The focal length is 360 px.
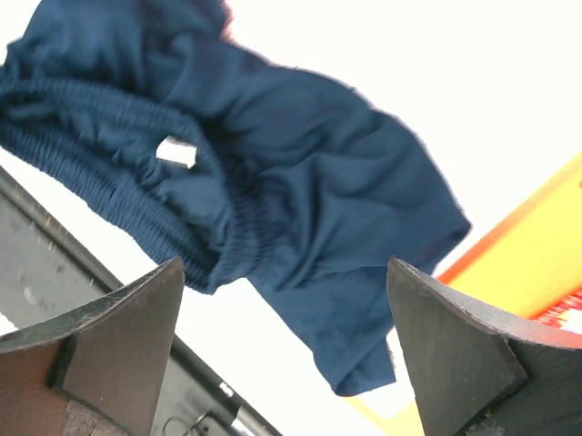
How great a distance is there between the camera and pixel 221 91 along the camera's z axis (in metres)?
0.290

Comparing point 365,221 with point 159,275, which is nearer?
point 159,275

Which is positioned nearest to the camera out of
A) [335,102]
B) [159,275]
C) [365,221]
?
[159,275]

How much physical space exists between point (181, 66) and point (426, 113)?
0.691 ft

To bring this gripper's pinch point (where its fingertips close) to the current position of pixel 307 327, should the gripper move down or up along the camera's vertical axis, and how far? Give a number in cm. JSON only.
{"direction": "down", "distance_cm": 8.1}

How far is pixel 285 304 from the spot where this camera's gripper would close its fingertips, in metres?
0.192

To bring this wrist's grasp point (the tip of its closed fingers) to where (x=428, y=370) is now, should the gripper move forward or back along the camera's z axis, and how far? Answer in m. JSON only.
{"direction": "back", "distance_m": 0.044}

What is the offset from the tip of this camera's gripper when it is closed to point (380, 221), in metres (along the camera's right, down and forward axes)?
(0.070, -0.019, 0.118)

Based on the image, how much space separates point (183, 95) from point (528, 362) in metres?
0.289

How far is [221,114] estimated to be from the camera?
0.976ft

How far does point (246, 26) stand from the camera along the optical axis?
12.49 inches

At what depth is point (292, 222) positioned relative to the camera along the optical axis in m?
0.279

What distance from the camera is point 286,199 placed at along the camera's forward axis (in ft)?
0.928

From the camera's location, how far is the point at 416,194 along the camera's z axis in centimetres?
27.5

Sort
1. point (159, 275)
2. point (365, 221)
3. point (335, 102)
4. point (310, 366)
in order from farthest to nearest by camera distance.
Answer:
point (310, 366), point (335, 102), point (365, 221), point (159, 275)

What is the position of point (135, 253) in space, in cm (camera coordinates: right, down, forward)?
(-16.1, 3.7, 37.1)

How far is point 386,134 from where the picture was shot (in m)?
0.288

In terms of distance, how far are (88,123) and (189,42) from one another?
123 mm

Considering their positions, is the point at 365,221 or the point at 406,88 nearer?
the point at 365,221

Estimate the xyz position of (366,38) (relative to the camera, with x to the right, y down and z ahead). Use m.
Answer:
(0.066, -0.154, 0.302)

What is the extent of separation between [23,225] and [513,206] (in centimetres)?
49.4

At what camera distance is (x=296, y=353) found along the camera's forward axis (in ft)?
1.169

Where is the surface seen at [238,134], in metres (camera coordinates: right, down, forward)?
(-0.043, -0.071, 0.303)

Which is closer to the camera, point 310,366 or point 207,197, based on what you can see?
point 207,197

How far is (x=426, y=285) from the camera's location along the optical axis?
10.9 centimetres

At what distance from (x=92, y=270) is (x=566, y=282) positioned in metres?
0.454

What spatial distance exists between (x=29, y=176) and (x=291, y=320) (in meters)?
0.319
